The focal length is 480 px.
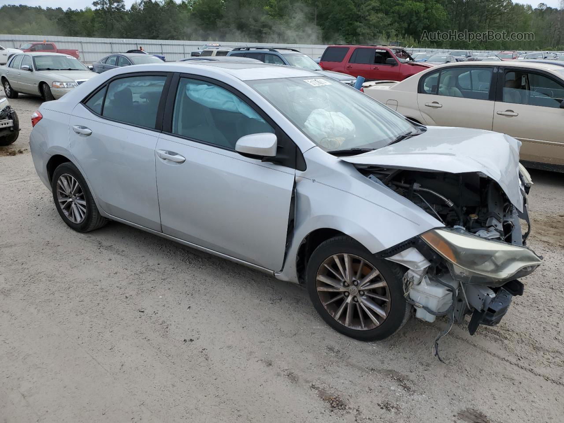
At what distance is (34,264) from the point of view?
4188mm

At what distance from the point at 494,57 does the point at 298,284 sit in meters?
34.4

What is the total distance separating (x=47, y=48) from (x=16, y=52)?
3.35 metres

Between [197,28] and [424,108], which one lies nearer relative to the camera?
[424,108]

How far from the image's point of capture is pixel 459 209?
3.19 m

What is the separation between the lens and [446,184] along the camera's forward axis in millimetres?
3287

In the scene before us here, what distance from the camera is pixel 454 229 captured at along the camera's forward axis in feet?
9.44

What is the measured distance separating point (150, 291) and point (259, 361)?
1245mm

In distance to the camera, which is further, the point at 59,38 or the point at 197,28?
the point at 197,28

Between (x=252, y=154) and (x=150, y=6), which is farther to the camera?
(x=150, y=6)

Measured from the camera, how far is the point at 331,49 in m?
17.4

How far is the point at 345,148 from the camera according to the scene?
3.34 m

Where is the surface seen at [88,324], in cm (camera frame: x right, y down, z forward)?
(-135, 79, 332)

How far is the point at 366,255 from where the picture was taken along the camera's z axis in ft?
9.50

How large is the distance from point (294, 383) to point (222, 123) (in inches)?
75.2

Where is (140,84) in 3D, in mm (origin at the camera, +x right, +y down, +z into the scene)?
(-1212, -1087, 4078)

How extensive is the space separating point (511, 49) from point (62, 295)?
7282 cm

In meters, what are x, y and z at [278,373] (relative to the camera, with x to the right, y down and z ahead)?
(-0.02, 0.97, 2.85)

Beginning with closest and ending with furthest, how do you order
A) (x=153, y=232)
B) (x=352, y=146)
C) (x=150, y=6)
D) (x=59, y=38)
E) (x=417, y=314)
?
(x=417, y=314)
(x=352, y=146)
(x=153, y=232)
(x=59, y=38)
(x=150, y=6)

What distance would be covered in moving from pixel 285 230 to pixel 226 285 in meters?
0.94

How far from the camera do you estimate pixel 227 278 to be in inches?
156

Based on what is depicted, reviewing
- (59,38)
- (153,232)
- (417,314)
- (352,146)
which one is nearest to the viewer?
(417,314)

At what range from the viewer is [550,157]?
21.1 feet
